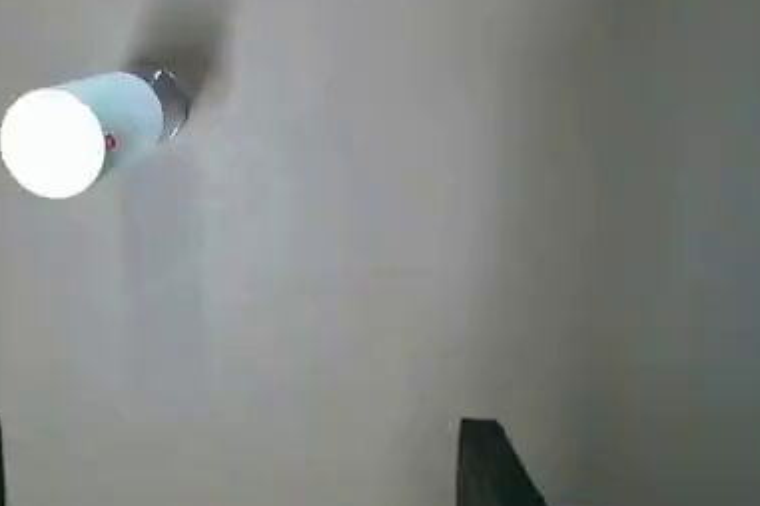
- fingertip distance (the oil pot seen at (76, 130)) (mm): 284
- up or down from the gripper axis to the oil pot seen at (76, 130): up
